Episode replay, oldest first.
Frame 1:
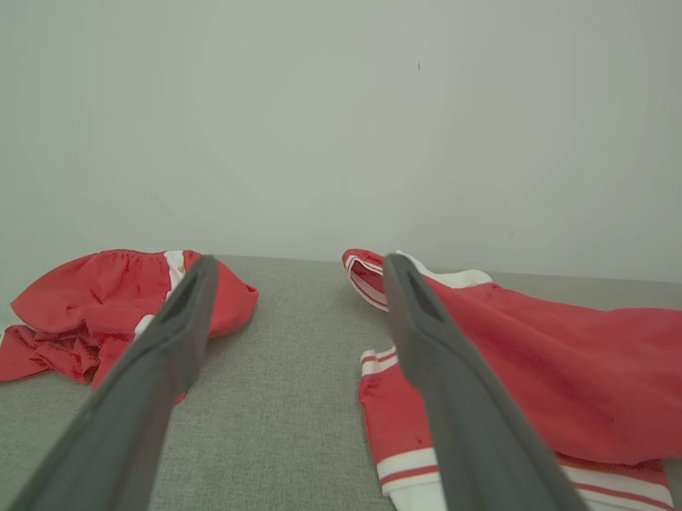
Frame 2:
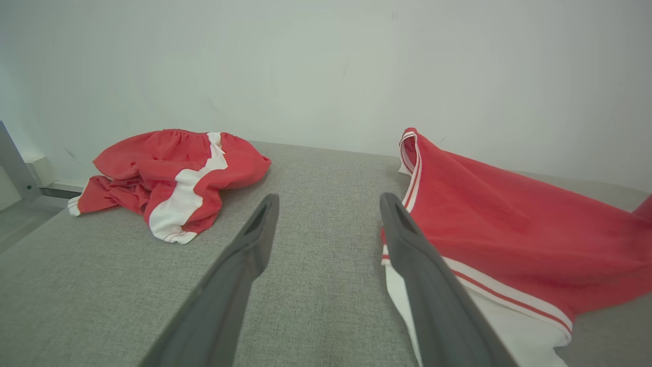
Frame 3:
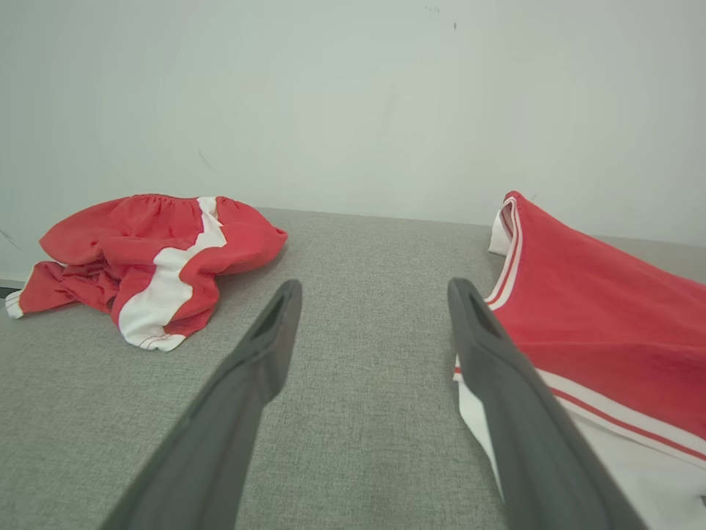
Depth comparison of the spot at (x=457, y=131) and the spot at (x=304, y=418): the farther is the spot at (x=457, y=131).
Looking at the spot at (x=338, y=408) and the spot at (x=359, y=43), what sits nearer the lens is the spot at (x=338, y=408).
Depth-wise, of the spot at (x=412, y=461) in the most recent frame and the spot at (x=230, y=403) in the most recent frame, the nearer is the spot at (x=230, y=403) in the most recent frame.
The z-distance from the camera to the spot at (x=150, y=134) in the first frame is 62 centimeters.
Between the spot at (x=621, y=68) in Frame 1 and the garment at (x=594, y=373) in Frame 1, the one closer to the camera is the garment at (x=594, y=373) in Frame 1.
